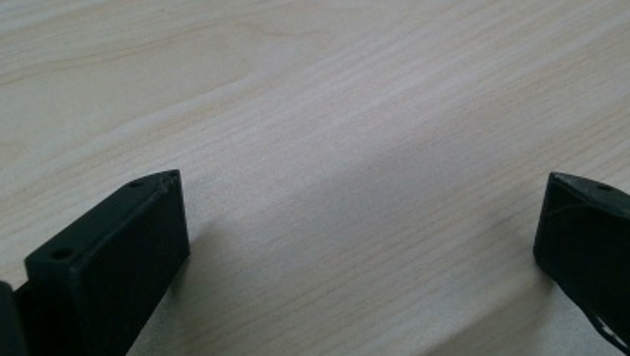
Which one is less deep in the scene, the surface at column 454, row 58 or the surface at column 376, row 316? The surface at column 376, row 316.
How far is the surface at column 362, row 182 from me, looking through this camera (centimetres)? 11.0 centimeters.
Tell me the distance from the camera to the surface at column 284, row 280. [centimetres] 10.0 centimeters.
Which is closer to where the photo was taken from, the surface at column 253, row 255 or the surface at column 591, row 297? The surface at column 591, row 297.
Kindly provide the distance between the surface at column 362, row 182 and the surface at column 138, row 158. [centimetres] 7.0 centimeters.
